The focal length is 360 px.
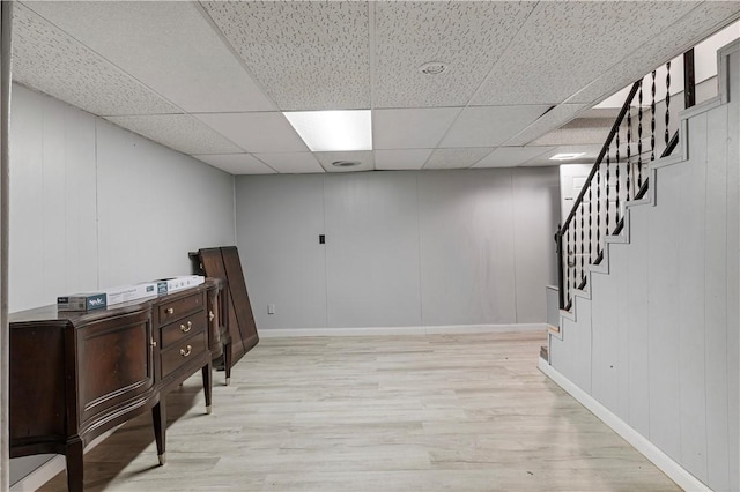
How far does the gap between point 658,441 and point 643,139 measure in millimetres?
2946

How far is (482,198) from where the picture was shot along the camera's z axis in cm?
504

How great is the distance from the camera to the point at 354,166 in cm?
466

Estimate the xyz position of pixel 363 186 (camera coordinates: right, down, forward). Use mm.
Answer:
(-89, -834, 5047)

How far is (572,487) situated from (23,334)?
2.73m

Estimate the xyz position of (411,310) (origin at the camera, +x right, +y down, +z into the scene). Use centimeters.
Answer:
(57, 90, 504)

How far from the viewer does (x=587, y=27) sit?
1.58 m

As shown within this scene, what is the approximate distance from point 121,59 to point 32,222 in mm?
1055

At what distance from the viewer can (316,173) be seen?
16.5 feet

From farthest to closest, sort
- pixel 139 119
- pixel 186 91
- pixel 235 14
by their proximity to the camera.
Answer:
pixel 139 119, pixel 186 91, pixel 235 14

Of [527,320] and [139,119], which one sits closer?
[139,119]

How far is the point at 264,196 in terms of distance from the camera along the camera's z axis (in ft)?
16.6

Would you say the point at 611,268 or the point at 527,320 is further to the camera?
the point at 527,320

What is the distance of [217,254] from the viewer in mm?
4281

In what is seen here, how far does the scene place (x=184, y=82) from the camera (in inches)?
80.3

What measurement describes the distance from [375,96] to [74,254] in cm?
217

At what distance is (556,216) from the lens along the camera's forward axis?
5016 millimetres

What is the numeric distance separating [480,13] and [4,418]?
212 centimetres

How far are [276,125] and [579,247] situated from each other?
4082mm

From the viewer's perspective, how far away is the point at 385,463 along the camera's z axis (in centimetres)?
215

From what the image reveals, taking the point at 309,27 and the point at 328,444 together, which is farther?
the point at 328,444

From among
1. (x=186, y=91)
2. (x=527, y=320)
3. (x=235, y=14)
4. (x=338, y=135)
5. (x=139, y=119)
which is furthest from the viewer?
(x=527, y=320)

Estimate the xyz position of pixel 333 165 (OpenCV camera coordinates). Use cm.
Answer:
(-46, -101, 454)
